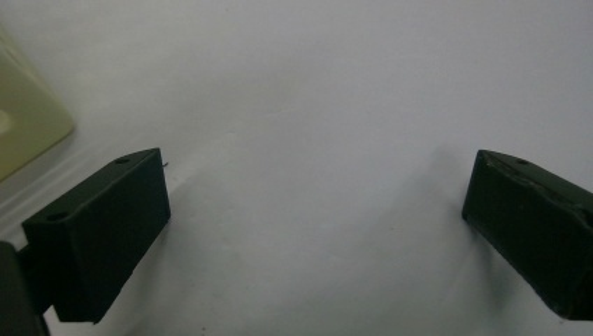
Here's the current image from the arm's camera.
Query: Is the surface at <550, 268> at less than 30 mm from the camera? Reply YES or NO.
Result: NO
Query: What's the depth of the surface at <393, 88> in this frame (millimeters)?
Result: Approximately 119 mm.
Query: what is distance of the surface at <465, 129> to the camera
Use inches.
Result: Looks like 4 in.
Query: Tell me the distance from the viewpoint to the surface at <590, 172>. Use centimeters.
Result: It's about 10 cm away.
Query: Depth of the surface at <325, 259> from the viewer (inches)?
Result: I'd say 4 in.
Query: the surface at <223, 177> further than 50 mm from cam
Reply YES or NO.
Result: YES
